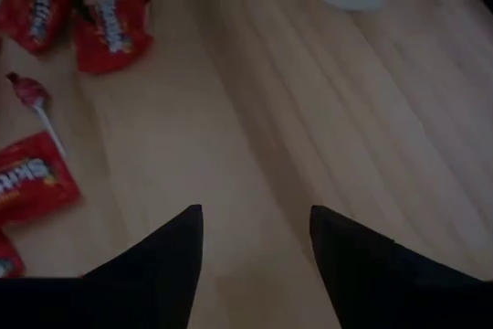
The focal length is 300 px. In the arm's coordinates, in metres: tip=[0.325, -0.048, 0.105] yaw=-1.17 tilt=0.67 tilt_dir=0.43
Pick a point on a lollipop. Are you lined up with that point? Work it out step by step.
Lollipop: pixel (33, 95)
Where the gripper would land, going straight down: (249, 240)
Gap right in the picture ≈ -0.175 m
Gap up in the picture ≈ 0.111 m
Picture right, in the arm's axes = (cos(yaw), sin(yaw)) = (cos(-1.17), sin(-1.17)) = (0.390, -0.921)
Picture up, in the arm's axes = (-sin(yaw), cos(yaw)) = (0.921, 0.390)
Move = gap right * picture right + gap up * picture up = -0.175 * (0.390, -0.921) + 0.111 * (0.921, 0.390) = (0.034, 0.204) m
New position = tip + move = (0.325, -0.048) + (0.034, 0.204) = (0.359, 0.156) m
Length of the move = sqrt(0.034^2 + 0.204^2) = 0.207 m
Lined up (within 0.02 m)? 0.207 >= 0.02, so no
